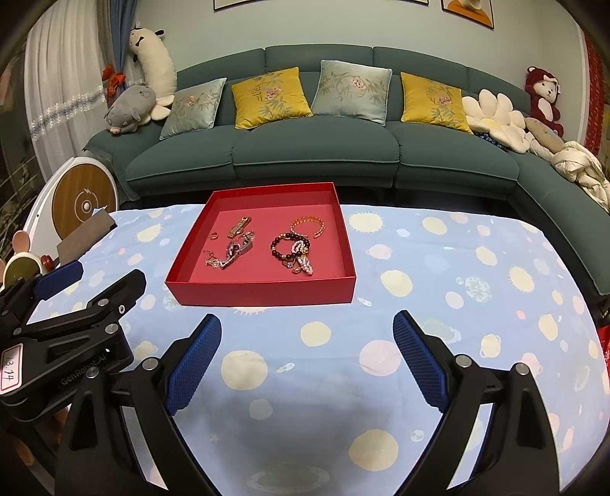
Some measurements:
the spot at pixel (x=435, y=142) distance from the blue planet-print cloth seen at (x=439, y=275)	816 mm
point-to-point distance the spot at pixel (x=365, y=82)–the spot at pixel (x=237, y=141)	755 mm
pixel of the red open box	(x=263, y=294)
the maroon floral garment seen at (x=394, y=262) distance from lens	maroon floral garment not visible
